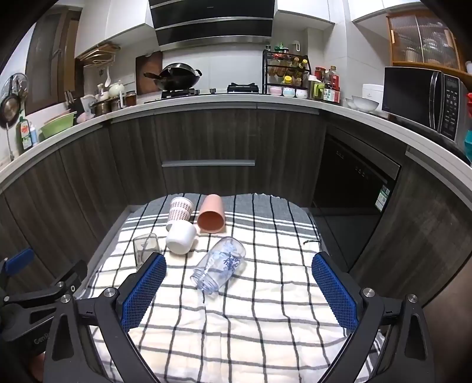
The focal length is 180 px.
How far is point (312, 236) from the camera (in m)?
0.48
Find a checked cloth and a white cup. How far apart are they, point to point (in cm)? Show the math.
Checked cloth: pixel (269, 326), depth ≈ 28.0 cm
White cup: pixel (180, 236), depth ≈ 40.9 cm
Difference in the image plane ≈ 24.8 cm
Depth difference = 40.9 − 28.0 = 12.9 cm
Total distance = √(difference in the image plane² + depth difference²) = √(24.8² + 12.9²) = 28.0 cm
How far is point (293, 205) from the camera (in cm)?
61.3
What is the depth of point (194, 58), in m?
1.15
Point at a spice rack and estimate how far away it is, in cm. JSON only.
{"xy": [268, 55], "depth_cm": 100.0}
